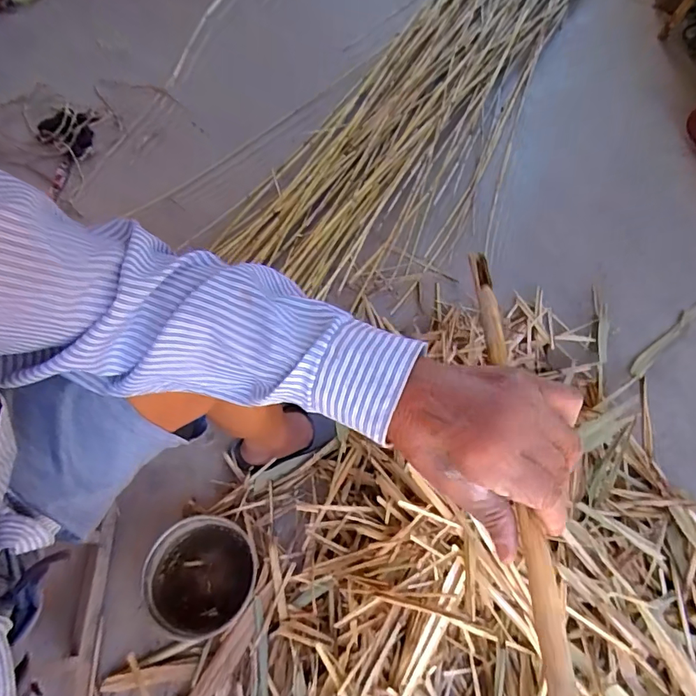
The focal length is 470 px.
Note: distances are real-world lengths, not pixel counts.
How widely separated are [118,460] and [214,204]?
0.884 m

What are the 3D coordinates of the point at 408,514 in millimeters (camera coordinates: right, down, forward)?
(85, 233, 655)

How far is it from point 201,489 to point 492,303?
66.6 cm

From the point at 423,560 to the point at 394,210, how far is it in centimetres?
74.4

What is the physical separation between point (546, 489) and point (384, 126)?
1.205 meters

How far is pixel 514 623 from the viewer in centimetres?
59.4

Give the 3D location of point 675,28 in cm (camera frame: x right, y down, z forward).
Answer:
(111.9, -109.0, 159.0)

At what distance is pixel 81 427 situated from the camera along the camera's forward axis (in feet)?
1.408

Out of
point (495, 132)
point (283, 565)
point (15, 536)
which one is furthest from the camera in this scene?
point (495, 132)

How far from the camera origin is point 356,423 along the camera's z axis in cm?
30.7

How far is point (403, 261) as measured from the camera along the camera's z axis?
3.527 feet

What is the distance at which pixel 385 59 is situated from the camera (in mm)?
1451

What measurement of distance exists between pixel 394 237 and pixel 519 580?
0.736 m

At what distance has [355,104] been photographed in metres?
1.300

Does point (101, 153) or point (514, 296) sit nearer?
point (514, 296)

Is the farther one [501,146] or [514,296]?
[501,146]

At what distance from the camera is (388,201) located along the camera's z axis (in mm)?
1101

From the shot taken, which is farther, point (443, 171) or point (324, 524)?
point (443, 171)

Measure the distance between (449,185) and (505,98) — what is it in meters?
0.436

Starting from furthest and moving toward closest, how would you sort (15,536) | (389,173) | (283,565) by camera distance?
(389,173), (283,565), (15,536)

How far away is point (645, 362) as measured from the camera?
963 mm

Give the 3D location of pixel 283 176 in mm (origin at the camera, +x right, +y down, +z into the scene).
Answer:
(-166, -444, 1208)

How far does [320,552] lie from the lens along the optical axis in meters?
0.746
